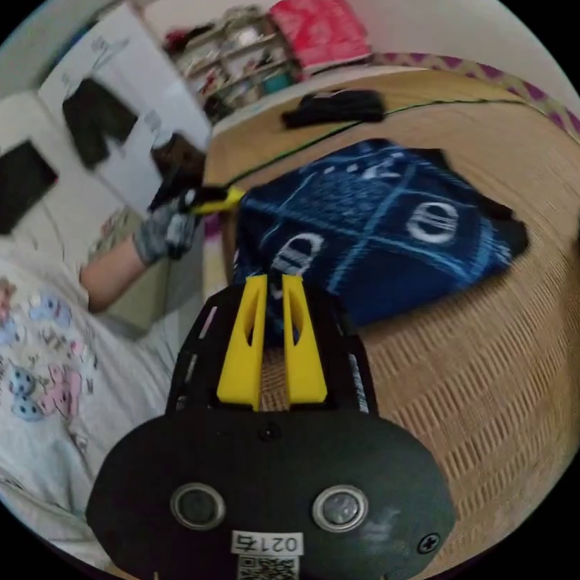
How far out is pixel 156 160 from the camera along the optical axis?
157.5 centimetres

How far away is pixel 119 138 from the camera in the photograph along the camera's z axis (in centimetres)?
121.3

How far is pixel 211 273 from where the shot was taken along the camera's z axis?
0.305m

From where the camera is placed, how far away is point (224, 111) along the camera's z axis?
4.767 ft

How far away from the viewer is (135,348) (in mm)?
335

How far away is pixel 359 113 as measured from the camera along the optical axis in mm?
392

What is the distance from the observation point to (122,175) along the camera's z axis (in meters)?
1.541

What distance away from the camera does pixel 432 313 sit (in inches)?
6.67

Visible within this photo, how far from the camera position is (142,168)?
1600mm
